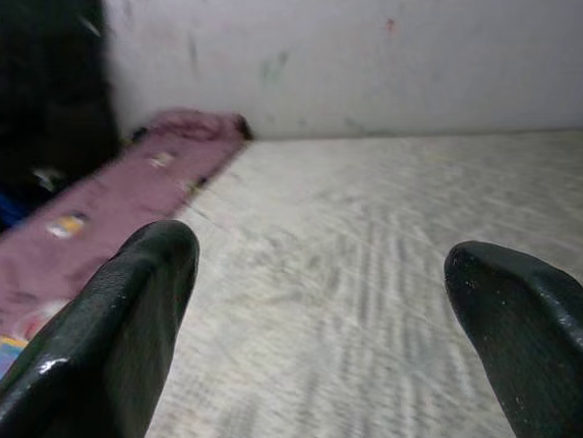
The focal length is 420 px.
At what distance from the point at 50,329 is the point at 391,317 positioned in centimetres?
65.7

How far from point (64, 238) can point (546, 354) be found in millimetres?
1120

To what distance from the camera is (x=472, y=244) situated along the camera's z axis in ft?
0.310

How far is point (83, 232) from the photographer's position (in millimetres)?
1025

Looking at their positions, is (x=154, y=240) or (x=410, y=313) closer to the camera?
(x=154, y=240)

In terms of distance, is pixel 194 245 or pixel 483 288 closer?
pixel 483 288

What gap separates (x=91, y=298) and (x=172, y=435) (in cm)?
53.8

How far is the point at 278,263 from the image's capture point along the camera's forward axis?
84.7cm

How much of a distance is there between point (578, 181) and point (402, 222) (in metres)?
0.505

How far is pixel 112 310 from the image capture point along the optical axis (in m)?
0.064

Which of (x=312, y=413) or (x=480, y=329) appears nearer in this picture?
(x=480, y=329)

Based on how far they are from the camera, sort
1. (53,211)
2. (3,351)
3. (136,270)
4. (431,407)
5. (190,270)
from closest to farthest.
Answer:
(136,270) → (190,270) → (431,407) → (3,351) → (53,211)

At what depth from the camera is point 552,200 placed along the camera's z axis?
976 mm

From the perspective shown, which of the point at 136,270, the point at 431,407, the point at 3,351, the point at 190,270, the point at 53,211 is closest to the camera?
the point at 136,270

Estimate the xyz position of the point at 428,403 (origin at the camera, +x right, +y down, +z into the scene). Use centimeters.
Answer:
(17.6, 23.7, 52.3)

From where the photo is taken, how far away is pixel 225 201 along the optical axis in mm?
1154

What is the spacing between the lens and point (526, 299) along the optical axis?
2.76 inches

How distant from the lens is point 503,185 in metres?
1.070

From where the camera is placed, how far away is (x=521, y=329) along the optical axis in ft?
0.236

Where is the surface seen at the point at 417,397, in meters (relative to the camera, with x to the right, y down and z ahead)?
(0.164, 0.233, 0.532)

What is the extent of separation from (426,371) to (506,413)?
0.540 meters

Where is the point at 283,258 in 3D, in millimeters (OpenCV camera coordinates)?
(-18, 82, 861)
